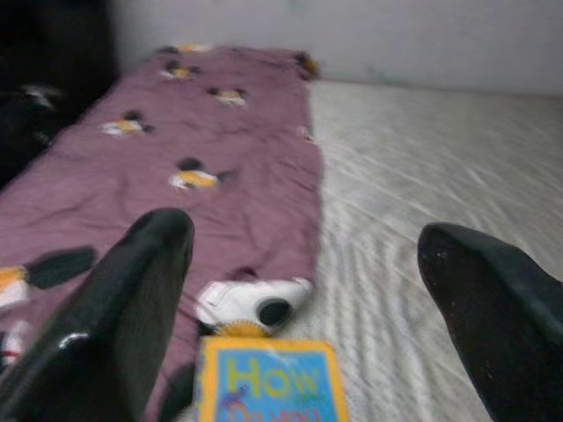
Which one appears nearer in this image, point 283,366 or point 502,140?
point 283,366

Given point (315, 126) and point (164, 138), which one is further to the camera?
point (315, 126)

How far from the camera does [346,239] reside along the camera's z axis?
643 millimetres

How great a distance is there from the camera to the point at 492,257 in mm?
72

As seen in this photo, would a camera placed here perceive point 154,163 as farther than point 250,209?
Yes

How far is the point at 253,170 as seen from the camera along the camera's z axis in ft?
2.529

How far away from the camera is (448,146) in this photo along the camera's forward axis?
98.1cm

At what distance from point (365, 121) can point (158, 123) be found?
0.596 m

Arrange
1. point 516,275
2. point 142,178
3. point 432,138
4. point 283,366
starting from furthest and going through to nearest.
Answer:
point 432,138, point 142,178, point 283,366, point 516,275

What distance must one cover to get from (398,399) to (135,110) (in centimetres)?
92.2

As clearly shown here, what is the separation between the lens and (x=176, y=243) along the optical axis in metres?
0.087

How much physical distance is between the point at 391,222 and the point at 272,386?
1.318 feet

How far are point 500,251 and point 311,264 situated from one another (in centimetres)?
47.9

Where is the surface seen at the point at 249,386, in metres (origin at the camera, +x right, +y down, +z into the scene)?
(-0.040, 0.198, 0.403)

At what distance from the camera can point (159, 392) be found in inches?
14.60

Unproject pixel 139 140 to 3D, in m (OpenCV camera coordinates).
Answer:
(-0.351, -0.174, 0.861)

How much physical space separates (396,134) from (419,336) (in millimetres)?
671

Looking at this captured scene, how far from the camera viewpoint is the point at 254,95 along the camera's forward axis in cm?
111.8

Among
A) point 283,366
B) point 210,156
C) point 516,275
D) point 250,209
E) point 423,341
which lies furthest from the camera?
point 210,156

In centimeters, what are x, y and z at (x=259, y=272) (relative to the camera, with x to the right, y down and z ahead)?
(-3.6, 9.0, 53.2)

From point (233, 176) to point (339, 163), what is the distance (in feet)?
0.883

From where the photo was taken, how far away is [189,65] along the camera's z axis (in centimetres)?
120.9

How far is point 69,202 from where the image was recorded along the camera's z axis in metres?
0.656
